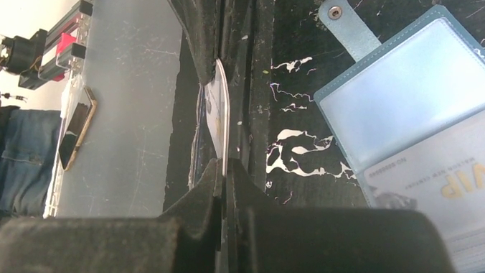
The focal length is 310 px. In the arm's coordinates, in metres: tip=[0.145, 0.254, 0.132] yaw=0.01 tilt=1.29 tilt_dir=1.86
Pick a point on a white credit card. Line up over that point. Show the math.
White credit card: pixel (458, 177)
Going straight down, the gripper lands at: (336, 185)
Offset right in the image ≈ 0.079 m
Offset up in the image ≈ -0.005 m (measured parallel to the ground, though from here the point appears above the landing spot)
Image right, in the arm's axes = (cos(yaw), sin(yaw)) = (cos(0.01), sin(0.01)) = (1.000, 0.010)
Image up, in the arm's axes = (-sin(yaw), cos(yaw)) = (-0.010, 1.000)
Move = offset right × image right + offset up × image up = 0.079 × (1.000, 0.010) + (-0.005) × (-0.010, 1.000) = (0.079, -0.004) m
New position = tip + move = (0.145, 0.254) + (0.079, -0.004) = (0.224, 0.250) m
Length of the move = √(0.079² + (-0.004)²) = 0.079 m
Lined up before moving (within 0.02 m)? 0.079 ≥ 0.02, so no
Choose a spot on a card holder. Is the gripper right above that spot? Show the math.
Card holder: pixel (427, 109)
Going straight down, the gripper lands at: (336, 185)
Offset right in the image ≈ 0.070 m
Offset up in the image ≈ 0.039 m
Image right, in the arm's axes = (cos(yaw), sin(yaw)) = (cos(0.01), sin(0.01)) = (1.000, 0.010)
Image up, in the arm's axes = (-sin(yaw), cos(yaw)) = (-0.010, 1.000)
Move = offset right × image right + offset up × image up = 0.070 × (1.000, 0.010) + 0.039 × (-0.010, 1.000) = (0.070, 0.040) m
New position = tip + move = (0.145, 0.254) + (0.070, 0.040) = (0.215, 0.294) m
Length of the move = √(0.070² + 0.040²) = 0.081 m
Lined up (within 0.02 m)? 0.081 ≥ 0.02, so no
